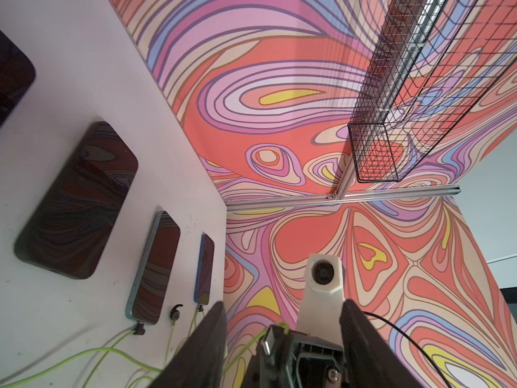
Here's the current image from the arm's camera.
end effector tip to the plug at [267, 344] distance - 0.034 meters
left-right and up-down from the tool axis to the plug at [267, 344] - 0.008 meters left, 0.032 meters down
